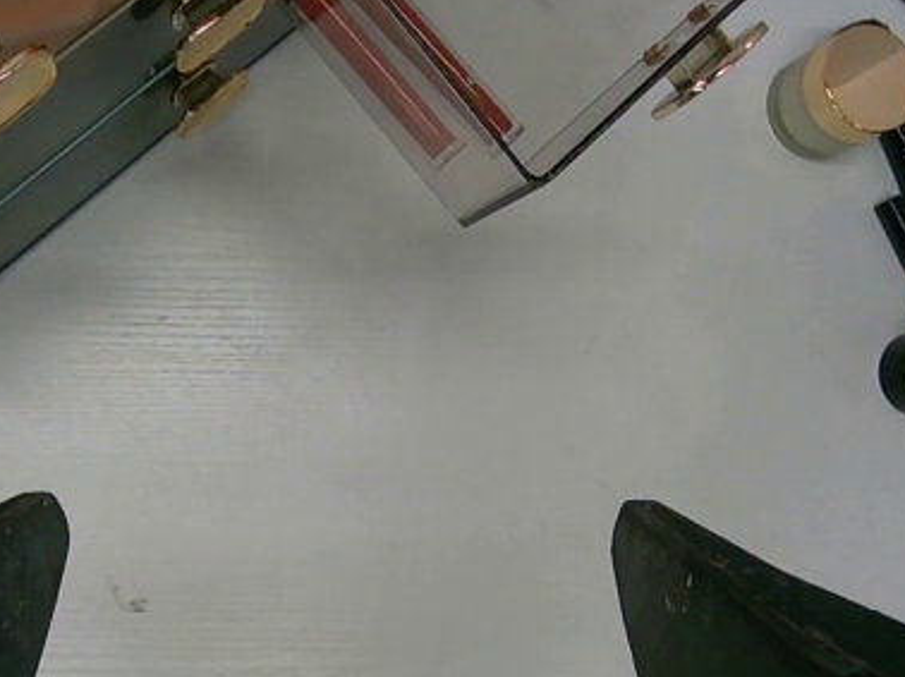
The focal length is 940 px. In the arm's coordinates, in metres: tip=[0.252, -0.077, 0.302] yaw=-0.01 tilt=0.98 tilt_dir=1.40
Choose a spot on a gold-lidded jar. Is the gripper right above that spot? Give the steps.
Gold-lidded jar: pixel (848, 92)
Spot straight below the gripper: (216, 490)
Offset right in the image ≈ 0.300 m
Offset up in the image ≈ 0.196 m
Image right, in the arm's axes = (cos(yaw), sin(yaw)) = (cos(-0.01), sin(-0.01)) = (1.000, -0.010)
Image up, in the arm's axes = (-sin(yaw), cos(yaw)) = (0.010, 1.000)
Move = offset right × image right + offset up × image up = 0.300 × (1.000, -0.010) + 0.196 × (0.010, 1.000) = (0.302, 0.193) m
Goal = tip + move = (0.252, -0.077) + (0.302, 0.193) = (0.554, 0.116) m
Length of the move = √(0.302² + 0.193²) = 0.358 m
Lined up (within 0.02 m)? 0.358 ≥ 0.02, so no
